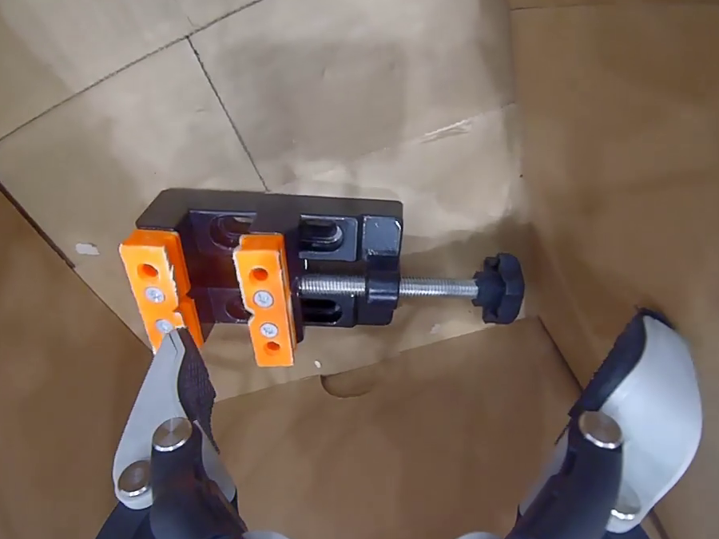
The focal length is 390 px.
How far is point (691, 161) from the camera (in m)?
0.069
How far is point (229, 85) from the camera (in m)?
0.148
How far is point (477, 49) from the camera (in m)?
0.142
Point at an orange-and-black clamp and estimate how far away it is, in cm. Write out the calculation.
Pixel: (280, 265)
Endpoints: (126, 270), (523, 295)
Apparent size = √((523 − 126)² + (295 − 270)²) = 398 px
True size ≈ 15.7 cm
Distance = focal length × true size / apparent size = 390 × 15.7 / 398 = 15.4 cm
